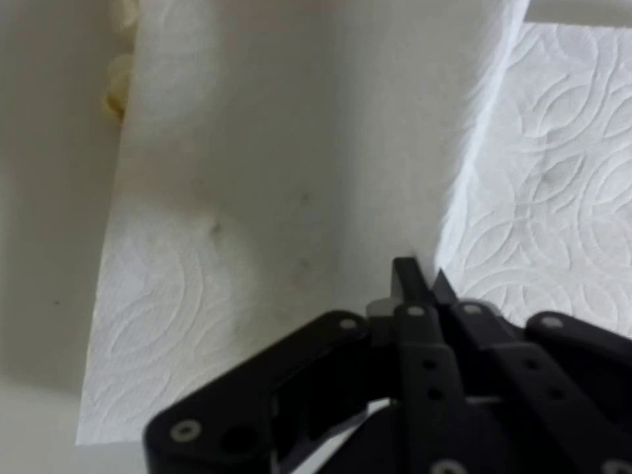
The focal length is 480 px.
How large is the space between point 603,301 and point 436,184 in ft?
0.31

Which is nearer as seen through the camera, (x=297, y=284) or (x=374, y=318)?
(x=374, y=318)

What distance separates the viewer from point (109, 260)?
0.17 m

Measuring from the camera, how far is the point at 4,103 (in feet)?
0.52

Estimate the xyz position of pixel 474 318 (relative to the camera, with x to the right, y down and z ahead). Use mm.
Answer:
(41, 21, 123)

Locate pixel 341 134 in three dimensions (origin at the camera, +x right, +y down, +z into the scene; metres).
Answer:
(0.009, -0.036, 0.169)

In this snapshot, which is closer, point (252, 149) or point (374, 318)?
point (374, 318)

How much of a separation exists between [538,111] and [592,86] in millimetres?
22

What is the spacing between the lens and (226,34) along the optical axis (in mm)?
162

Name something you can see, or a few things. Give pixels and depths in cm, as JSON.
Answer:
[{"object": "towel", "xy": [308, 164], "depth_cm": 17.4}]

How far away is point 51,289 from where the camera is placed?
6.77 inches

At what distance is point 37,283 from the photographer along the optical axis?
17.1 centimetres

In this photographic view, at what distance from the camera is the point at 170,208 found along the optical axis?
0.17m

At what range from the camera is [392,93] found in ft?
0.53

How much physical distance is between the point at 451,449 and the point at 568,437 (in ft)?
0.06

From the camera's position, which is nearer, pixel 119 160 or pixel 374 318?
pixel 374 318

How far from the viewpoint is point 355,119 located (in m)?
0.17

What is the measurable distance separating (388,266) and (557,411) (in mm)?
88
